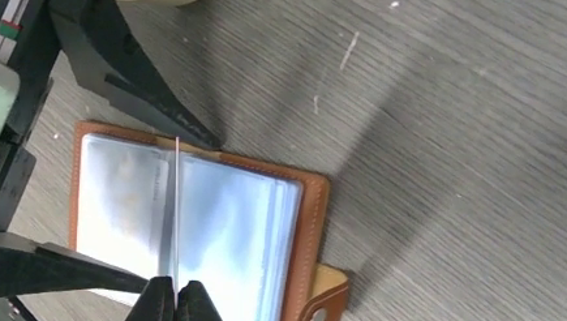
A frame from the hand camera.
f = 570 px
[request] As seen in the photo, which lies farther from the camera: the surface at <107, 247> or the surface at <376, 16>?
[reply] surface at <107, 247>
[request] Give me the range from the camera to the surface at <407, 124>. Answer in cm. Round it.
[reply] 25
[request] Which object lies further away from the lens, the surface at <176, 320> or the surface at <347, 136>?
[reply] surface at <347, 136>
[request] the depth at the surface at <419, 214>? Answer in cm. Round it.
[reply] 25
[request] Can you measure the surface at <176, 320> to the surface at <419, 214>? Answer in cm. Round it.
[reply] 16
